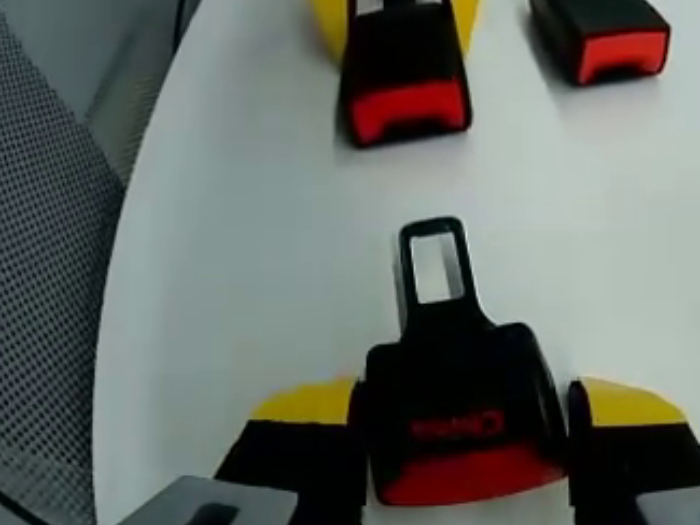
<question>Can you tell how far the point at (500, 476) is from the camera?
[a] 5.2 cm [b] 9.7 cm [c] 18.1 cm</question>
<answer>b</answer>
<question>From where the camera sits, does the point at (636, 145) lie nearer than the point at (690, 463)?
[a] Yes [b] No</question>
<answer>b</answer>
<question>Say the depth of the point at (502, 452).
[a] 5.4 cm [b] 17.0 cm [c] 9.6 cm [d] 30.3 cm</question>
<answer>c</answer>
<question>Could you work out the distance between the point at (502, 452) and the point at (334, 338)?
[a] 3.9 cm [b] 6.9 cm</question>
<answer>b</answer>
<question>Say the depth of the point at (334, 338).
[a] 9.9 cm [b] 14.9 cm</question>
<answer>b</answer>
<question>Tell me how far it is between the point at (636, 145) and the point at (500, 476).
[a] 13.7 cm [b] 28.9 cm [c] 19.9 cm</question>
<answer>a</answer>
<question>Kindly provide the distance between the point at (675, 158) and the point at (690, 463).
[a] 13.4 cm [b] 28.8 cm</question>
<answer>a</answer>
